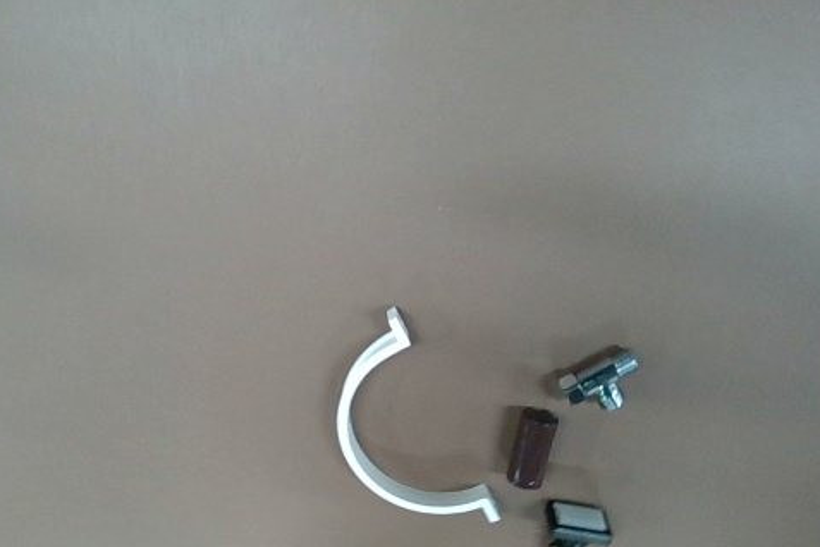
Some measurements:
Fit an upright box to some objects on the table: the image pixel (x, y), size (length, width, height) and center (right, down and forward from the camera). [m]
1. metal pipe fitting: [595, 379], [0.057, 0.040, 0.018], [0.150, 0.085, 0.530] m
2. dark brown cylinder: [537, 429], [0.064, 0.029, 0.023], [0.098, 0.139, 0.541] m

